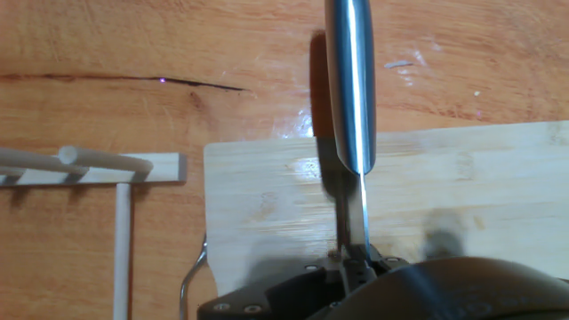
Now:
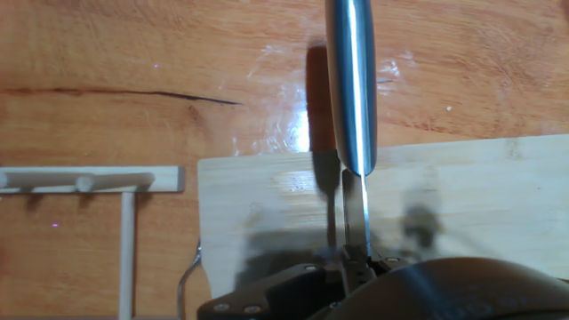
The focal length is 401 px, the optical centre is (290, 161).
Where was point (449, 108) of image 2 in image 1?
[477, 93]
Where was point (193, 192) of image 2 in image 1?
[195, 185]
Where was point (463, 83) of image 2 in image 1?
[491, 66]
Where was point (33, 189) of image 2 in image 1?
[18, 181]
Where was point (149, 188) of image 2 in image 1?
[147, 178]
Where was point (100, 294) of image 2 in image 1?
[90, 302]
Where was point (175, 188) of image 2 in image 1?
[176, 178]
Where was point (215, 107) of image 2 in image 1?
[220, 93]
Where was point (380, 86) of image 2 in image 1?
[400, 71]
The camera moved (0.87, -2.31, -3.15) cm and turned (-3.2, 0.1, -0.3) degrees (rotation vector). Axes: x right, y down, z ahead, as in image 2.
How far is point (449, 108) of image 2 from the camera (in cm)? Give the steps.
Match in image 1: (477, 93)
Lens distortion: small
Corrected for the turn = (477, 93) rotated by (3.2, -0.1, 0.3) degrees = (479, 71)
Disparity in y = 71 - 108 = -37 px
Pixels from centre = 71 - 161 = -90 px
Depth = (focal length * move down - pixels from centre * move ahead) / disparity = (401 * (-2.31) - (-90) * (-3.15)) / (-37) = (-926.31 - 283.5) / (-37) = -1209.81 / (-37) = 32.7 cm
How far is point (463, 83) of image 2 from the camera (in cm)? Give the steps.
Match in image 1: (491, 66)
Lens distortion: small
Corrected for the turn = (491, 66) rotated by (3.2, -0.1, 0.3) degrees = (494, 43)
Disparity in y = 43 - 83 = -40 px
Pixels from centre = 43 - 161 = -118 px
Depth = (focal length * move down - pixels from centre * move ahead) / disparity = (401 * (-2.31) - (-118) * (-3.15)) / (-40) = (-926.31 - 371.7) / (-40) = -1298.01 / (-40) = 32.5 cm
